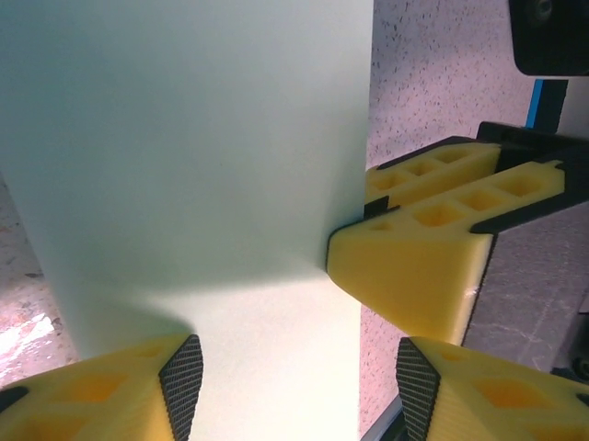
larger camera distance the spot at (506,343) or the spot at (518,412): the spot at (506,343)
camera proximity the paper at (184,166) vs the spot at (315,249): the paper at (184,166)
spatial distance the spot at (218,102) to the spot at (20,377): 4.0 in
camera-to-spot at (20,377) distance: 4.2 in
